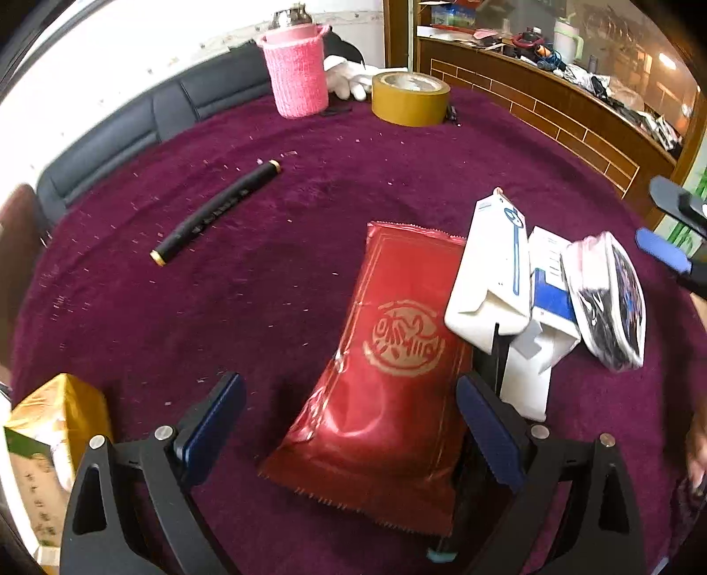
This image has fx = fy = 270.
At what distance from the camera does the red foil packet appear in cm? Answer "skip" if you can't see it.

11.6 cm.

Estimate how far from the lens point (508, 386) is. Report lengths in cm.

12.0 cm.

